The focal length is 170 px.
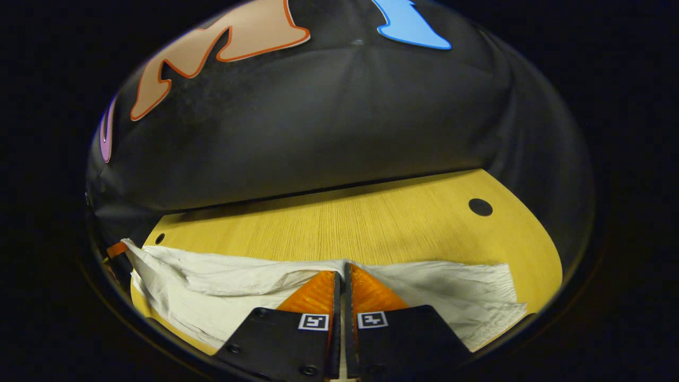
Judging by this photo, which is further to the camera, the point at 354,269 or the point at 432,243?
the point at 432,243

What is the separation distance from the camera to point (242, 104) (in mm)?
198

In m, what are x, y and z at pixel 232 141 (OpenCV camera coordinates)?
(-0.182, -0.103, 0.234)

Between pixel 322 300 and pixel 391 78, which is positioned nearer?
pixel 322 300

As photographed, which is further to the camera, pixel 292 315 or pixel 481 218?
pixel 481 218

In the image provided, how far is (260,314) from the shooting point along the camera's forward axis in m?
0.061

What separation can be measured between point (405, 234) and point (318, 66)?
0.323m

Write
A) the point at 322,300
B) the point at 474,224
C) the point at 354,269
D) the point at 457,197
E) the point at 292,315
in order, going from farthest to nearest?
the point at 457,197 → the point at 474,224 → the point at 354,269 → the point at 322,300 → the point at 292,315

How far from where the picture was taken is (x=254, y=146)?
0.250 meters

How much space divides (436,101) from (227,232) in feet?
1.652

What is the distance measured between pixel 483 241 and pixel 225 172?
0.475 metres

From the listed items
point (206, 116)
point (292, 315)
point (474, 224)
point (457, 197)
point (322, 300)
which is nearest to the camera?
point (292, 315)

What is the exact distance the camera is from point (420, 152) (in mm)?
299

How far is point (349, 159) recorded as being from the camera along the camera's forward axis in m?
0.293

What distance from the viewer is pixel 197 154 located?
23.0cm

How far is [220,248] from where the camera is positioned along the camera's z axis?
261mm

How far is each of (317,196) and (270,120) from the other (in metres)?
0.202

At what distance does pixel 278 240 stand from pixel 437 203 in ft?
0.990

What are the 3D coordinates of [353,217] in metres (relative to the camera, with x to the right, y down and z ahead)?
(0.023, 0.044, 0.299)

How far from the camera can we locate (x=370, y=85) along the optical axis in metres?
0.211

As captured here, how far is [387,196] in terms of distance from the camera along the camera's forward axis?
1.099ft

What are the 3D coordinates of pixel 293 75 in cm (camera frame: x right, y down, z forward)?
(-6.9, -20.0, 18.7)

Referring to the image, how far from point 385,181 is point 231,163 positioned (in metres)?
0.314
